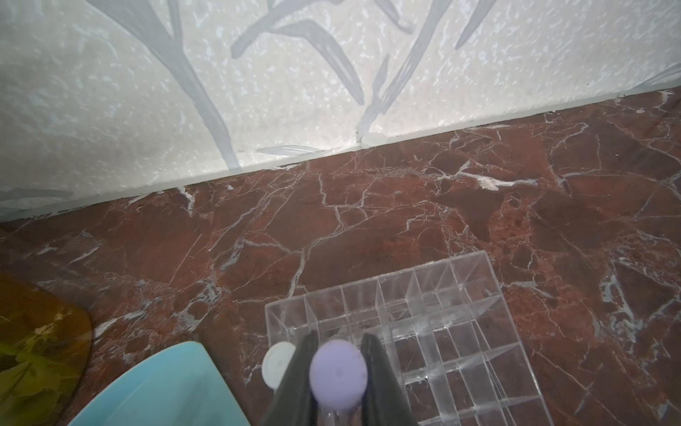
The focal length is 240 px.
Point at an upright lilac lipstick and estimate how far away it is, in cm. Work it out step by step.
Location: (338, 372)
Opposite edges: (309, 368), (367, 383)
Span in the image = √((367 − 309)² + (383 − 368)²) = 60 px
Real span ≈ 1.7 cm
Depth = focal length × real span / span in the image = 240 × 1.7 / 60 = 6.8 cm
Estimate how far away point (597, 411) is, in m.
0.160
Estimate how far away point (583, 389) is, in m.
0.167
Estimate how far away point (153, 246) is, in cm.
27.8
